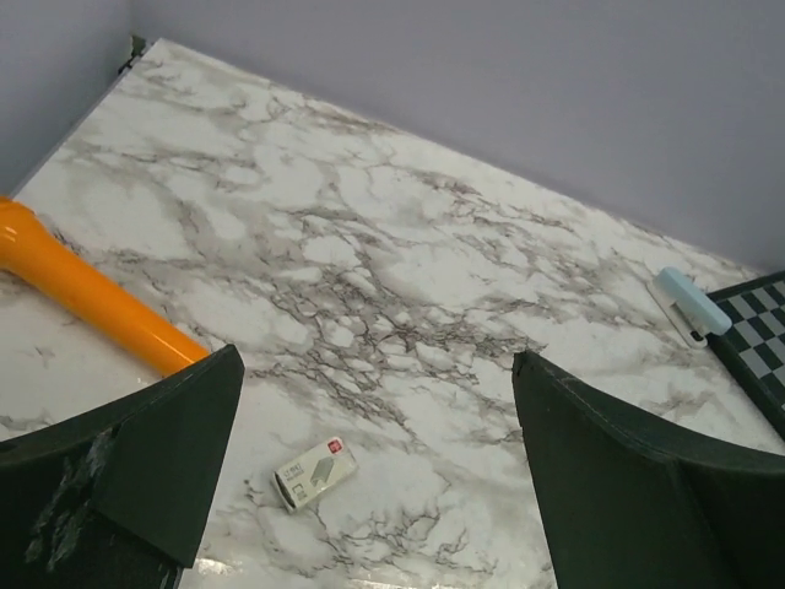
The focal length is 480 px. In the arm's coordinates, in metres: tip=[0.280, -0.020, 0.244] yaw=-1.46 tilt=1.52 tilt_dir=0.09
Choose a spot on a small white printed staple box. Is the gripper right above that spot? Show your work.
Small white printed staple box: pixel (328, 463)
Spot straight below the gripper: (264, 522)
Error right in the picture ~ 0.037 m
Error up in the picture ~ 0.040 m
Picture right, in the arm's axes = (cos(yaw), sin(yaw)) = (cos(-1.46), sin(-1.46)) = (0.111, -0.994)
Picture up, in the arm's axes = (-sin(yaw), cos(yaw)) = (0.994, 0.111)
Move = error right * picture right + error up * picture up = 0.037 * (0.111, -0.994) + 0.040 * (0.994, 0.111) = (0.044, -0.032) m
Goal = tip + move = (0.280, -0.020) + (0.044, -0.032) = (0.324, -0.052) m
Distance to move = sqrt(0.044**2 + (-0.032)**2) = 0.054 m
Lined up (within 0.02 m)? 0.054 >= 0.02, so no
